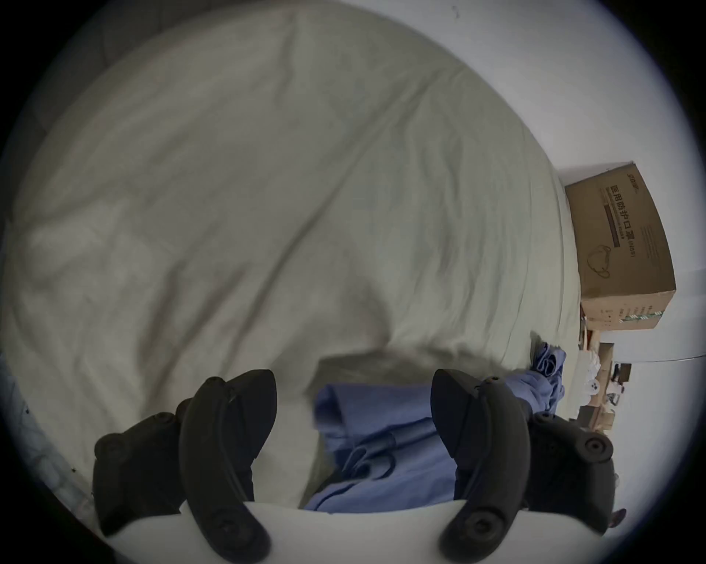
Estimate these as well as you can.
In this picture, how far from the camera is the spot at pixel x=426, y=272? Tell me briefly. The spot at pixel x=426, y=272 sits 154 mm from the camera.
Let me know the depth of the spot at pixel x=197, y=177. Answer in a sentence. The camera is separated from the spot at pixel x=197, y=177 by 98 mm.
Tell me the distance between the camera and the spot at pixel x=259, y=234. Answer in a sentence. Relative to the camera, the spot at pixel x=259, y=234 sits at a depth of 112 mm.
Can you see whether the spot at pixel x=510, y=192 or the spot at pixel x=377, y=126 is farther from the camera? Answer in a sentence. Comparing the spot at pixel x=510, y=192 with the spot at pixel x=377, y=126, the object at greater depth is the spot at pixel x=510, y=192.
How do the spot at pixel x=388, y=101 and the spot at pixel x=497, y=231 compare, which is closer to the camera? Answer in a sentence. In this photo, of the spot at pixel x=388, y=101 and the spot at pixel x=497, y=231, the one closer to the camera is the spot at pixel x=388, y=101.
